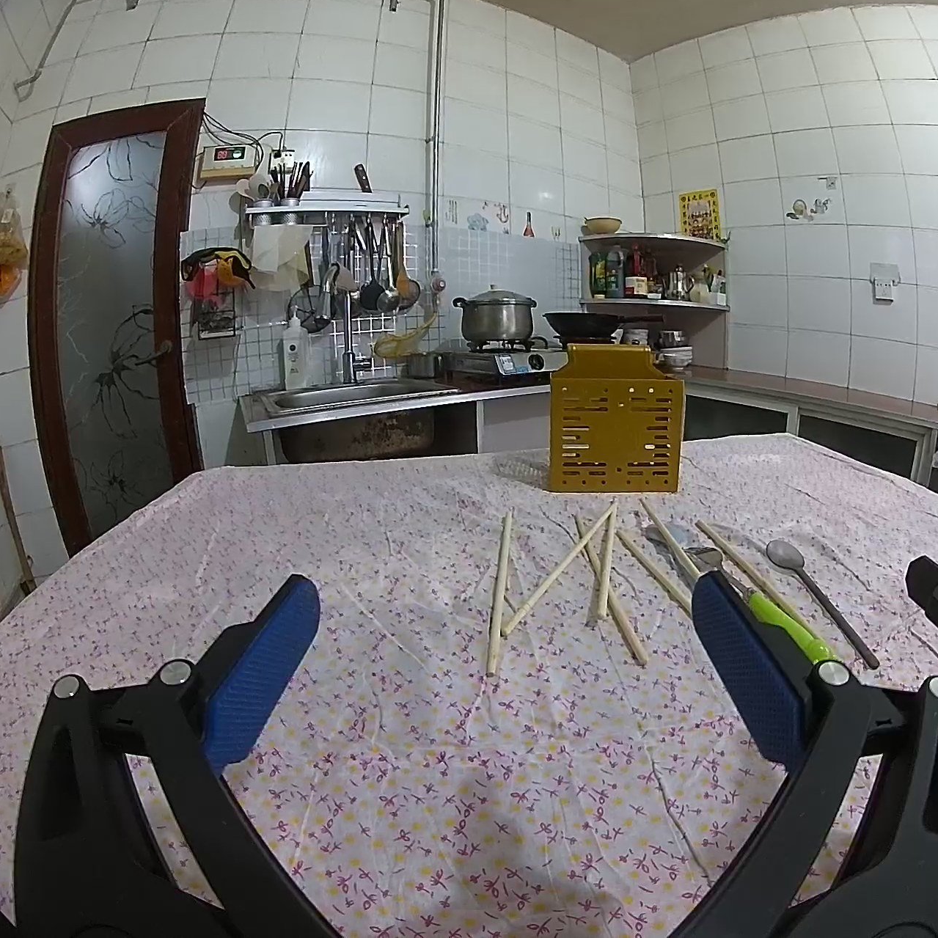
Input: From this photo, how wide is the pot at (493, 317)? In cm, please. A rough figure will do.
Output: roughly 23 centimetres
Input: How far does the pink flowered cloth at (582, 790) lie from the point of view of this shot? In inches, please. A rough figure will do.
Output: roughly 6 inches
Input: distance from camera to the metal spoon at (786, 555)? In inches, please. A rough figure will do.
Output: roughly 13 inches
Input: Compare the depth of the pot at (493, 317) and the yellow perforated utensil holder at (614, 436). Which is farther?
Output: the pot
